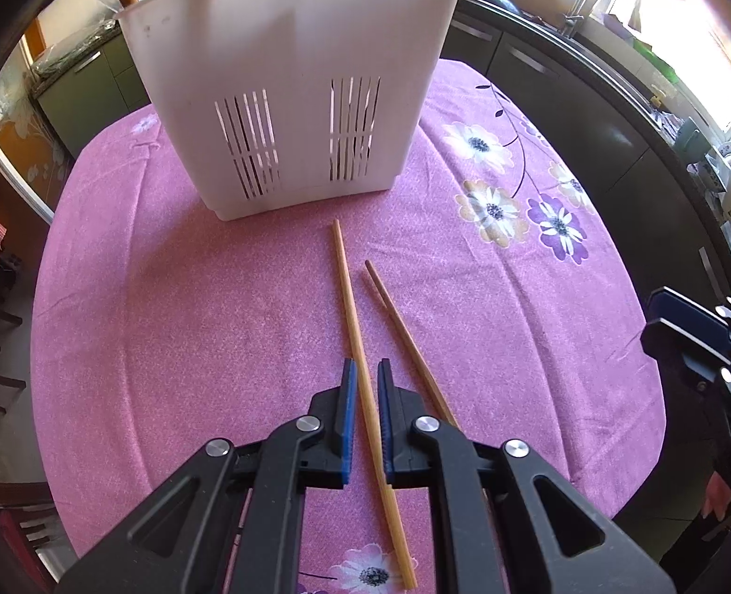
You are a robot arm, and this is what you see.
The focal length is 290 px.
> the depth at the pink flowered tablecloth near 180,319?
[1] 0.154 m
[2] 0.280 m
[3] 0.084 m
1
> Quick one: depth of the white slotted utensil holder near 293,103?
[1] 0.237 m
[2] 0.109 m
2
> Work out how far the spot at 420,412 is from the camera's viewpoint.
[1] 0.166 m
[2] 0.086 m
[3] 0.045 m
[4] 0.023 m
2
